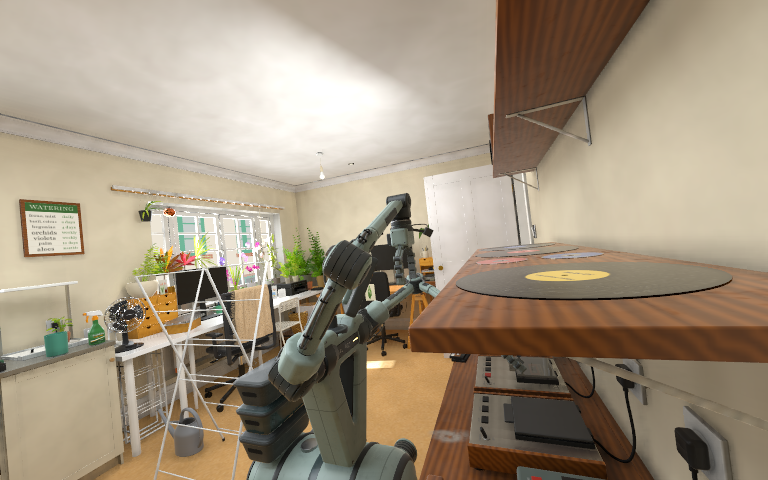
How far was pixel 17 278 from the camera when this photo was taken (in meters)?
2.004

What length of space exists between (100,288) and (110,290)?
0.072 m

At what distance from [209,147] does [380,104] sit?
1831 mm

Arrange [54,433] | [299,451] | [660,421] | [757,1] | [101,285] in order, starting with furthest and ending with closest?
[101,285]
[54,433]
[299,451]
[660,421]
[757,1]

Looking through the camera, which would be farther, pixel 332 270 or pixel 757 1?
pixel 332 270

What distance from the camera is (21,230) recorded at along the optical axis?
2.046 metres

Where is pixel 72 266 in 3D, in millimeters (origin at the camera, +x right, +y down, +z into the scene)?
(-2486, 212, 2272)

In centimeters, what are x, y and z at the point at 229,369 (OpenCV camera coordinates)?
(-186.4, 156.2, 343.4)

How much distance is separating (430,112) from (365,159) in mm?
1394

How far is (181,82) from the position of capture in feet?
6.026

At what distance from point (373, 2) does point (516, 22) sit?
1.280m

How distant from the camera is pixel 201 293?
3.070 meters

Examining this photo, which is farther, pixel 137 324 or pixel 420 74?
pixel 137 324

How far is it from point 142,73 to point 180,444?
8.012 feet

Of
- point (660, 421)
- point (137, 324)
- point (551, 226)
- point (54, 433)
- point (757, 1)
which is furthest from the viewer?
point (137, 324)

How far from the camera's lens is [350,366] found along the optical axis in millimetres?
965

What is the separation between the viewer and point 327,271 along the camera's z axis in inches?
22.52

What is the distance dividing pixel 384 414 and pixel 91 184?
10.223 ft

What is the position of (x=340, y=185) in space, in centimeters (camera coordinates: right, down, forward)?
(-71.7, -89.8, 469.0)

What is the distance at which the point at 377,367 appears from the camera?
3092 mm

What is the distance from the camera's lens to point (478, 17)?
156.6 cm

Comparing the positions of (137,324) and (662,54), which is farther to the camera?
(137,324)

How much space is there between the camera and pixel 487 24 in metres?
1.626
